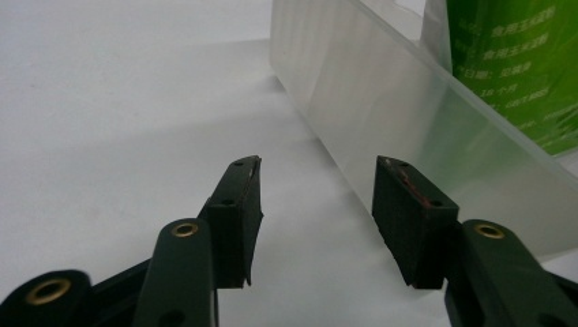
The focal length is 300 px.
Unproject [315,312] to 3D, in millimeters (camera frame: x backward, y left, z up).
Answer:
(-147, -13, -74)

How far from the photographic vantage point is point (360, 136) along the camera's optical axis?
164 millimetres

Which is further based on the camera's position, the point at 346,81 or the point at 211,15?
the point at 211,15

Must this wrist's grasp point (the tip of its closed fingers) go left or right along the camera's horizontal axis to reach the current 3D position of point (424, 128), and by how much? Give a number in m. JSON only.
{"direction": "right", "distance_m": 0.036}

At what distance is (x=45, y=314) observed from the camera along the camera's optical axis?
5.0cm

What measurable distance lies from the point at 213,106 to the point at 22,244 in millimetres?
138

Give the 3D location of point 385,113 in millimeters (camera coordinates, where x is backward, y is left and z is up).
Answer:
(-128, -41, 22)

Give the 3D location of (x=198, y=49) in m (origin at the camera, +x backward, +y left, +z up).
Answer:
(-0.271, 0.083, 0.105)

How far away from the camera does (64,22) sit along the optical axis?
0.893 feet

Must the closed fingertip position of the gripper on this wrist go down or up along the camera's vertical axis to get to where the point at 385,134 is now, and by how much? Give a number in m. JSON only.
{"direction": "up", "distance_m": 0.021}

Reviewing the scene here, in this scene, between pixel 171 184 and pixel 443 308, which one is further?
pixel 171 184

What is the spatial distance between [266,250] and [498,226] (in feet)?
0.385

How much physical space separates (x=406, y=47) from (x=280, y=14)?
5.56 inches

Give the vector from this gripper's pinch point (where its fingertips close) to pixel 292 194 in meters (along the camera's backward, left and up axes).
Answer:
(-0.074, 0.008, -0.012)

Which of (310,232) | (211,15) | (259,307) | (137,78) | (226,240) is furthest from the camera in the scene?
(211,15)

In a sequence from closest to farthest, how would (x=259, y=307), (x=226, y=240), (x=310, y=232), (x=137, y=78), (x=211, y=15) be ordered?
(x=226, y=240), (x=259, y=307), (x=310, y=232), (x=137, y=78), (x=211, y=15)

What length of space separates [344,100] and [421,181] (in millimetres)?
94

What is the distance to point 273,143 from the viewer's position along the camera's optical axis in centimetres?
21.2

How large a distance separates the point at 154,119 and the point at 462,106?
0.194 meters

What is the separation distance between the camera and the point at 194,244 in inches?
2.60

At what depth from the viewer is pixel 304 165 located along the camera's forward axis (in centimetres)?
20.3

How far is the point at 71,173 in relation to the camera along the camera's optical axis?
17.6 centimetres

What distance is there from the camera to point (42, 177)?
0.172 meters

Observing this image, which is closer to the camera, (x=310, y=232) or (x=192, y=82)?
(x=310, y=232)

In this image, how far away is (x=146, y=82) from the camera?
0.768 feet

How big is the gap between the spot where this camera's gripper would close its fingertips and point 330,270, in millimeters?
70

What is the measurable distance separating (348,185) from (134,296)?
0.151 metres
